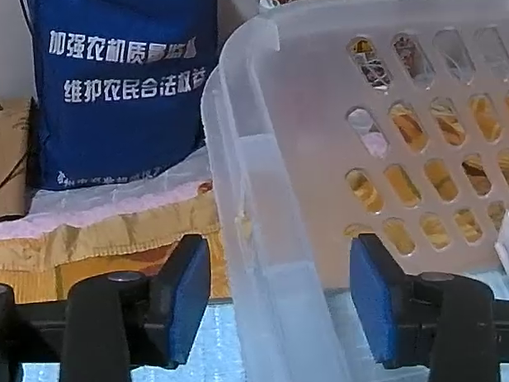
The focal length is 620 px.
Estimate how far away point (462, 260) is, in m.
0.257
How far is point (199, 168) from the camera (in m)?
0.846
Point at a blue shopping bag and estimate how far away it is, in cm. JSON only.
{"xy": [123, 2], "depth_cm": 73.0}
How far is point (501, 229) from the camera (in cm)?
25.4
